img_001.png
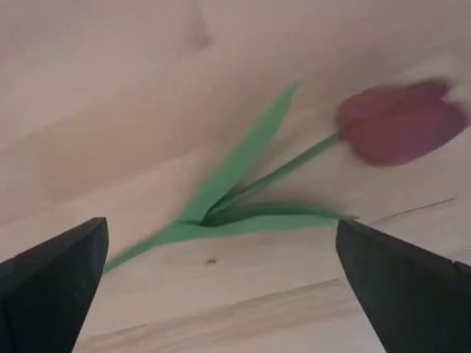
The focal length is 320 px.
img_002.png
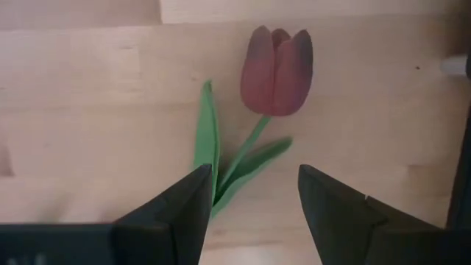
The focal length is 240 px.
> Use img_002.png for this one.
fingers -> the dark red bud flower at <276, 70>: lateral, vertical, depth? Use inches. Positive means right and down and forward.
(0.4, -1.7, 1.0)
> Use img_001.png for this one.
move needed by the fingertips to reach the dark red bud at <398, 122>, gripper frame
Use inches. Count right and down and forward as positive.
(3.0, -1.2, 1.5)
